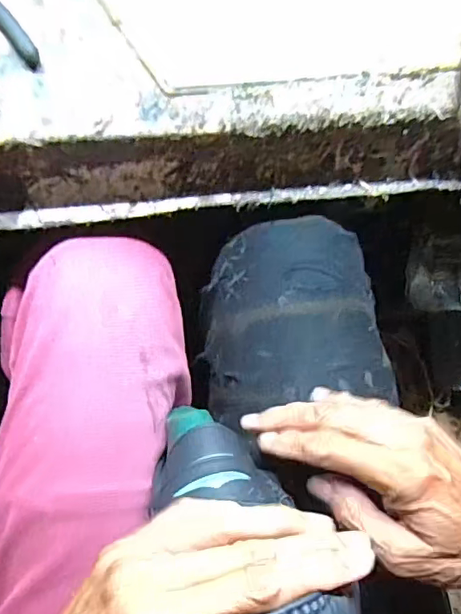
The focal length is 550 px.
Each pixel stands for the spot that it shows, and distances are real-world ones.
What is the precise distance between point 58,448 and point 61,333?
0.080 metres

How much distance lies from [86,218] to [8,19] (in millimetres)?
119

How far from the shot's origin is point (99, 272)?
15.80 inches

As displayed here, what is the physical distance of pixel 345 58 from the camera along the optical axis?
374 mm

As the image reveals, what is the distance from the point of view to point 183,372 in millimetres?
438

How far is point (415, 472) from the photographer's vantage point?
276 millimetres

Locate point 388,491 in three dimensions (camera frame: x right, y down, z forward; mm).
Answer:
(85, 99, 280)

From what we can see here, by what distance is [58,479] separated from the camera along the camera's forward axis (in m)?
0.360

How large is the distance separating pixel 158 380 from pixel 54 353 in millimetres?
75

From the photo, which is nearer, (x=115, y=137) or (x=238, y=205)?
(x=115, y=137)

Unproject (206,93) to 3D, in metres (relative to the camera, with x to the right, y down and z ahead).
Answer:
(-0.015, -0.130, 0.368)

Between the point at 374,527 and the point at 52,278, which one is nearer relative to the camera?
the point at 374,527

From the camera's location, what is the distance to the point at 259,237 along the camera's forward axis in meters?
0.419

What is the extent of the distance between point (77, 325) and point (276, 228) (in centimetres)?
16.1

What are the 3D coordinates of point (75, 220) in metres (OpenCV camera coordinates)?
(-0.108, -0.058, 0.401)

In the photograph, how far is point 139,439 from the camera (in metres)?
0.388

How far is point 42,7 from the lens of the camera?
36.8 centimetres

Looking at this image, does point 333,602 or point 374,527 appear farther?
point 374,527

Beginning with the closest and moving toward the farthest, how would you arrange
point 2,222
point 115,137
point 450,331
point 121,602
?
point 121,602
point 115,137
point 2,222
point 450,331

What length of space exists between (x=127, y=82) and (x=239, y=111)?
0.070 metres

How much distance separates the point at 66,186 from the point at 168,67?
104 mm

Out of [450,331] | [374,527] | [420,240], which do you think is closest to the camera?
[374,527]

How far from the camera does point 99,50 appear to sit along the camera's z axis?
0.367 m
